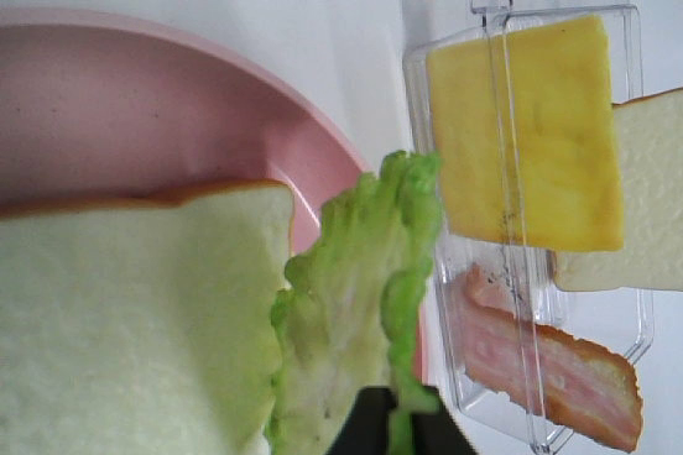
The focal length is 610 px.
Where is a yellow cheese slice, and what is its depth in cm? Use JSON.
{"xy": [564, 176], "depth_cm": 22.1}
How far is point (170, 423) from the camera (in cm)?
15.7
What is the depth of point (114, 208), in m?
0.14
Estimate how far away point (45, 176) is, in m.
0.15
